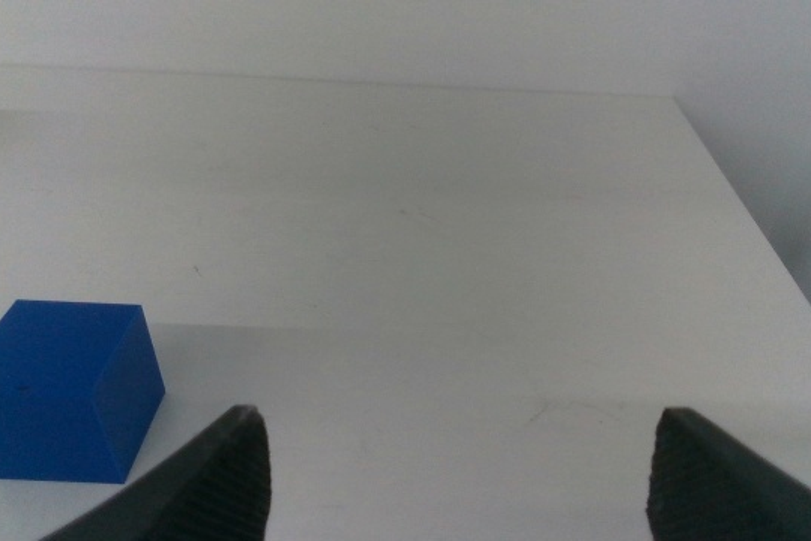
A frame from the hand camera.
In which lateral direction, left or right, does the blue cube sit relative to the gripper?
left
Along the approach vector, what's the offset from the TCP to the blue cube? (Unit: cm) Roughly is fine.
approx. 11 centimetres
